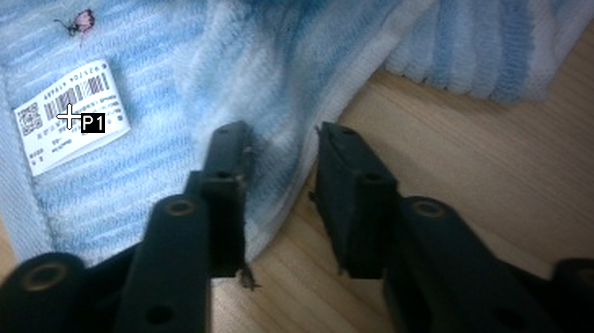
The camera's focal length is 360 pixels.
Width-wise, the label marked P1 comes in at 39 mm.
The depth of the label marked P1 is 126 mm.
